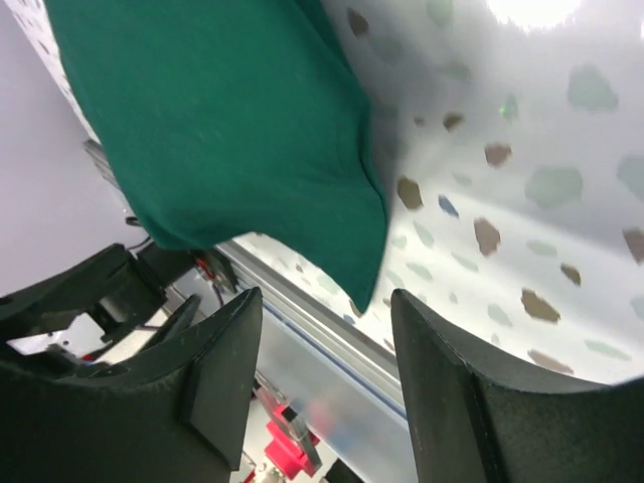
Operator question: is the green cloth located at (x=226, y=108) to the gripper's left in this view?
Yes

Tell me whether the jaws would still fall short of the green cloth once pushed 3 cm along their axis.
Yes

